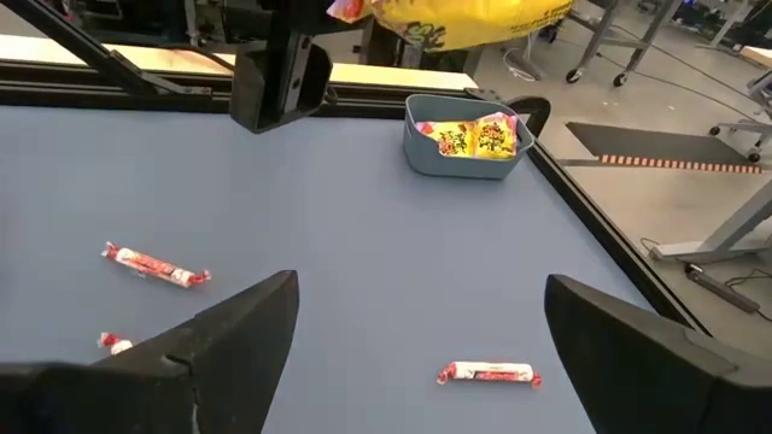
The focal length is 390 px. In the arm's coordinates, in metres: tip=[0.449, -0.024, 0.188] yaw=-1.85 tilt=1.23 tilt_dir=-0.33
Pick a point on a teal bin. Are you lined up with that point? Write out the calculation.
Teal bin: at (430, 109)
Where the gripper would land, going straight down: below the image
Offset right in the image ≈ 0.062 m
Offset up in the image ≈ 0.415 m
Image right, in the arm's axes = (cos(yaw), sin(yaw)) = (cos(-1.85), sin(-1.85)) = (-0.276, -0.961)
Image up, in the arm's axes = (-sin(yaw), cos(yaw)) = (0.961, -0.276)
Move = offset right · image right + offset up · image up = 0.062 · (-0.276, -0.961) + 0.415 · (0.961, -0.276) = (0.382, -0.174) m
Target = tip + move = (0.449, -0.024) + (0.382, -0.174) = (0.831, -0.198) m
Length of the move = √(0.382² + (-0.174)²) = 0.420 m
Lined up (within 0.02 m)? 0.420 ≥ 0.02, so no
